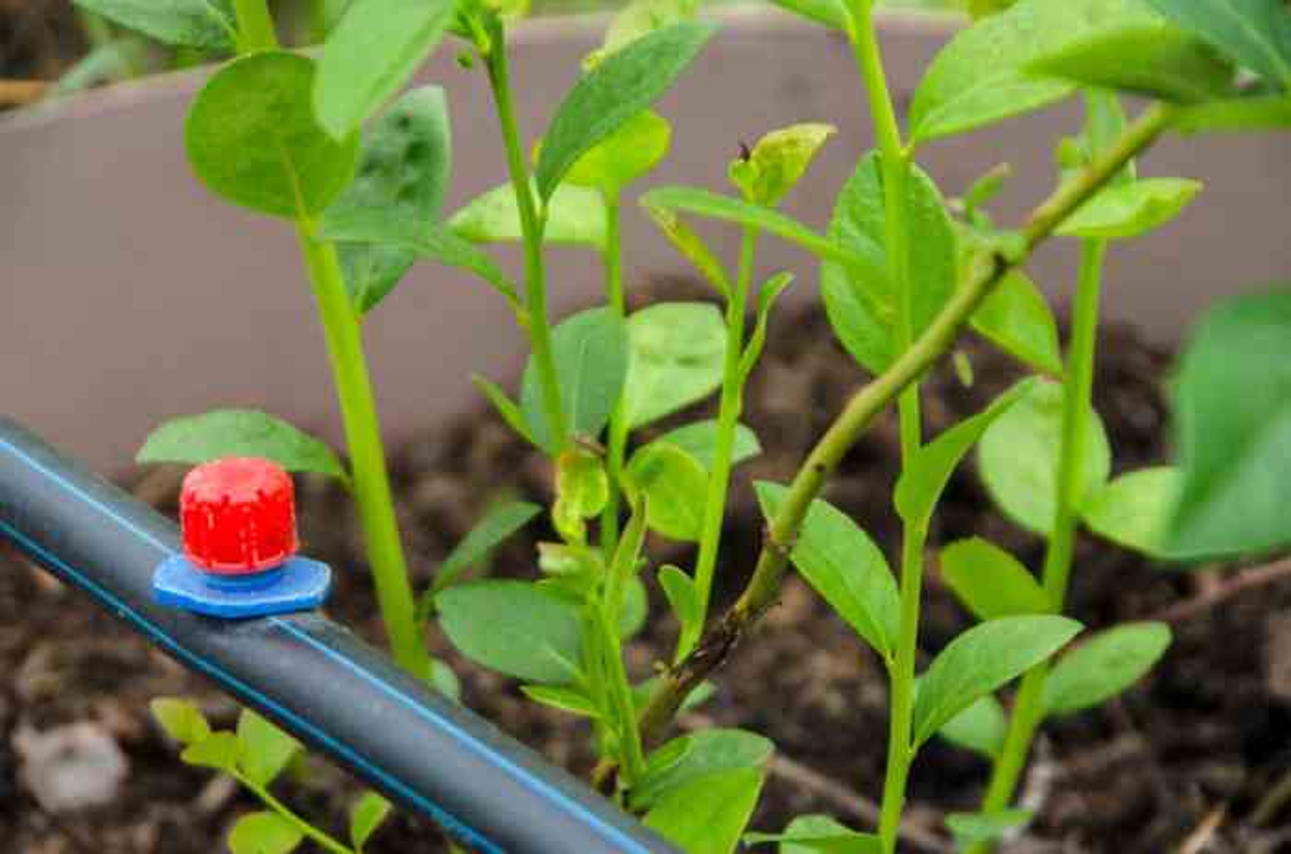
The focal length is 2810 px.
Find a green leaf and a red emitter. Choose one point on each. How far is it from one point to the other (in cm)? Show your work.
Green leaf: at (758, 222), depth ~ 32.4 cm
Red emitter: at (240, 545), depth ~ 38.3 cm
Offset in the image plane ~ 7.9 cm
Depth offset = 38.3 - 32.4 = 5.9 cm
Distance = sqrt(offset in the image plane**2 + depth offset**2) = sqrt(7.9**2 + 5.9**2) = 9.9 cm
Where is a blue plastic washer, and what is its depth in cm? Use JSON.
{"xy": [242, 591], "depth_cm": 38.1}
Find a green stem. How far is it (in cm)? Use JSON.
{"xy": [871, 408], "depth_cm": 32.8}
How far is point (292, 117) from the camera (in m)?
0.385
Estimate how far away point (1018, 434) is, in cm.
49.0
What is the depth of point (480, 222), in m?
0.435
